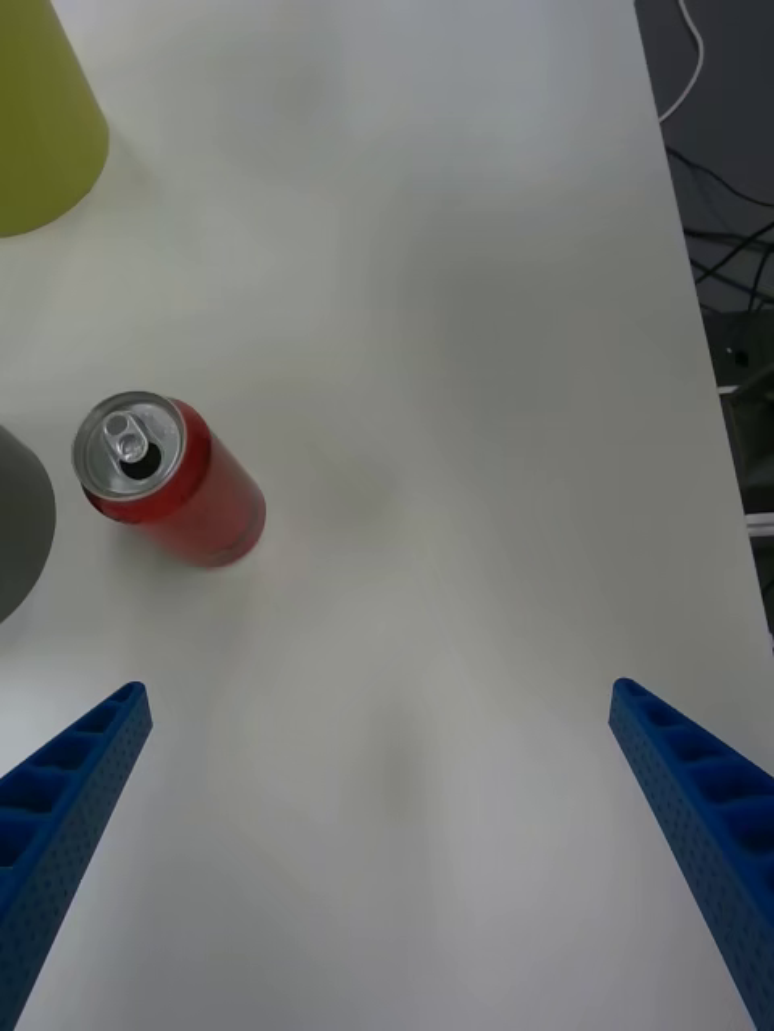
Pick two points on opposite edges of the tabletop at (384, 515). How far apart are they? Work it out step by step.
Physical size ~ 44.0 cm
Endpoints: (58, 515), (742, 515)
Size in pixels = 742 - 58 = 684 px
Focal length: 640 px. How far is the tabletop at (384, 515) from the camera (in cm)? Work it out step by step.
Depth = focal length * physical size / size in pixels = 640 * 44.0 / 684 = 41.2 cm
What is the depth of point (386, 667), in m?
0.377
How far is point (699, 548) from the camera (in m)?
0.386
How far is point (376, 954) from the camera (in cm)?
33.6
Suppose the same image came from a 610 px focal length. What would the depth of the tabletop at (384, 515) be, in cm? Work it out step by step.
Depth = focal length * physical size / size in pixels = 610 * 44.0 / 684 = 39.2 cm
